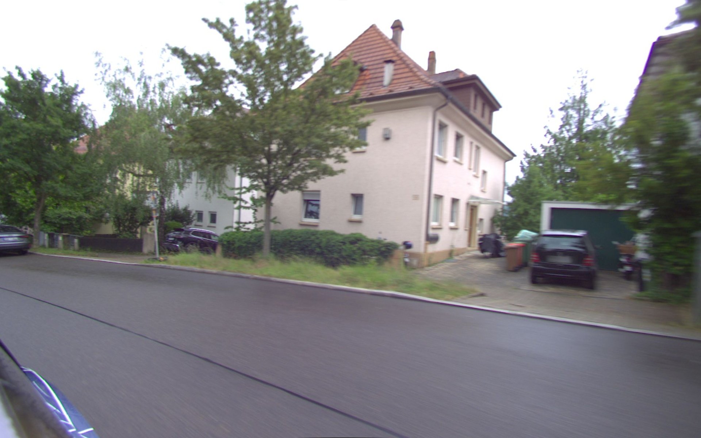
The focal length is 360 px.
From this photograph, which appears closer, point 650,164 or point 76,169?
point 650,164

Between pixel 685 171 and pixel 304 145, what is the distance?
27.5 feet

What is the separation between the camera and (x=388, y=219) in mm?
14847

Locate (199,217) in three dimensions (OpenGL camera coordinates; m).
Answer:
(-10.89, 0.00, -27.22)

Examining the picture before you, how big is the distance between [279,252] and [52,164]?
1317cm

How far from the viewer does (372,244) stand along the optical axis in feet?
42.7

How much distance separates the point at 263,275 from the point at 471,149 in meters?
13.2

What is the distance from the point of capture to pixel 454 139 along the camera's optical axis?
16.3 metres

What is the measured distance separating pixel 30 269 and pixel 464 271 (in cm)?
1496

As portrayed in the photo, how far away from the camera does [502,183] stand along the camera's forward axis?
24593mm

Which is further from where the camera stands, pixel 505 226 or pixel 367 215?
pixel 505 226

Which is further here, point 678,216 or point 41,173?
point 41,173

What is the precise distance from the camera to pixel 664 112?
824 centimetres

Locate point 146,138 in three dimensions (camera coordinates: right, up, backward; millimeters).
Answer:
(-9552, 3686, -17487)

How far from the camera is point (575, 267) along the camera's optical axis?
988 cm

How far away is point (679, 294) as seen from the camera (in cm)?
817

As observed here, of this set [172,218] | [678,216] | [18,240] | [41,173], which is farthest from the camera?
[172,218]

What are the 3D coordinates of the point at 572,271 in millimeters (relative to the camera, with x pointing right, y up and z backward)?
(6227, -1428, -9965)

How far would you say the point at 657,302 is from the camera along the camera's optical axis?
8.31m

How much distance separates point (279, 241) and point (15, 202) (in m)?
23.0

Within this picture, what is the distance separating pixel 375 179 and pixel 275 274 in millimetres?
6955

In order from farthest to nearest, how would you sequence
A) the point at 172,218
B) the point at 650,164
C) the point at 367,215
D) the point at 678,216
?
the point at 172,218 → the point at 367,215 → the point at 650,164 → the point at 678,216

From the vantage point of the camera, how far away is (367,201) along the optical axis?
15.4 metres
